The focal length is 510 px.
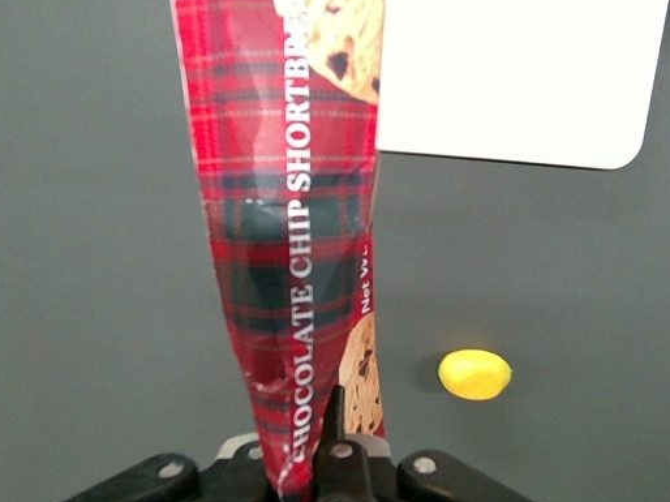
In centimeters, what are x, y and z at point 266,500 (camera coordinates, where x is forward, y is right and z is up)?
(10.0, -1.3, -4.9)

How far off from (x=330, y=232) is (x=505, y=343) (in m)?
0.562

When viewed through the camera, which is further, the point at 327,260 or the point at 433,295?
the point at 433,295

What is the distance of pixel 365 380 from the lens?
0.190 meters

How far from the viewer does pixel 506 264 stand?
590 millimetres

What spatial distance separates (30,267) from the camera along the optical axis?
1.931ft

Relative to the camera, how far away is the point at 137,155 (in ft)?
1.850

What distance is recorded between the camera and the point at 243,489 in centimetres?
10.2

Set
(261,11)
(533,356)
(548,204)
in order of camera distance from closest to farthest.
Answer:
(261,11) < (548,204) < (533,356)

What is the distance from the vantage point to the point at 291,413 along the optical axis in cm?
10.8

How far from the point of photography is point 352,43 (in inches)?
3.72

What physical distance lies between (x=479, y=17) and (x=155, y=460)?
0.552 metres

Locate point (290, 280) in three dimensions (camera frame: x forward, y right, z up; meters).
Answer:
(0.099, -0.009, -0.006)

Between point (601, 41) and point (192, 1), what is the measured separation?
0.582 metres

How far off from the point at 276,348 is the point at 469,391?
0.525 meters

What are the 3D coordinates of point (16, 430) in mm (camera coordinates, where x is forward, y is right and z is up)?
(631, -393, -222)

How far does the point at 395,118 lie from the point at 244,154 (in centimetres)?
48.7

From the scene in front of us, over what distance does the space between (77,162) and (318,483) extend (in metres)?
0.561

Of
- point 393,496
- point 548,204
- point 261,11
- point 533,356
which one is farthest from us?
point 533,356

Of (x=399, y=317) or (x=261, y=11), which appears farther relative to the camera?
(x=399, y=317)

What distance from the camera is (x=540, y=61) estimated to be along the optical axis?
21.40 inches

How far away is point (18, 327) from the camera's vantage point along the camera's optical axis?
60.3cm

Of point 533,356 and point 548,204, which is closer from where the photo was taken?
point 548,204
